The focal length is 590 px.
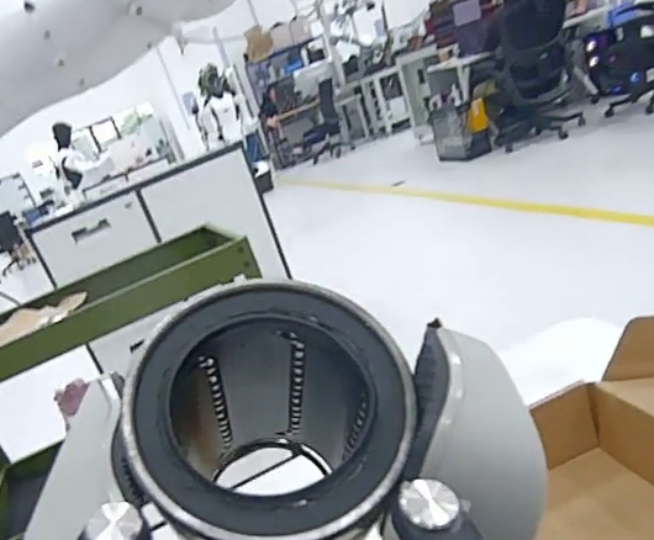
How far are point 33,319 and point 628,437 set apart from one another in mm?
1076

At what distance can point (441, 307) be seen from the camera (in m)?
2.45

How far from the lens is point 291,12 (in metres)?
6.75

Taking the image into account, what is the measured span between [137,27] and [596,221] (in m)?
2.57

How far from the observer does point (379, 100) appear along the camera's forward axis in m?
6.66

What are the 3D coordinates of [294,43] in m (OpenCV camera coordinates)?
(-0.407, -2.326, 6.679)

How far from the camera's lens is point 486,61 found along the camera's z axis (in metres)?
4.98

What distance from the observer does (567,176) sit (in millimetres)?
3490

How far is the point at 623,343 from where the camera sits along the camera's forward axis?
484 millimetres

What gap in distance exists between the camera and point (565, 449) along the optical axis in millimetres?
491

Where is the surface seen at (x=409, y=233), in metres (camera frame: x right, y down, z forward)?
(0.436, -0.187, 3.544)

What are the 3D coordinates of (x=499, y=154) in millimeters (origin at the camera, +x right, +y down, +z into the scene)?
(1205, -805, 4559)

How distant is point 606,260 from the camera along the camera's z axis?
2291 mm

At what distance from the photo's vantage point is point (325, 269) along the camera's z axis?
3.55 metres
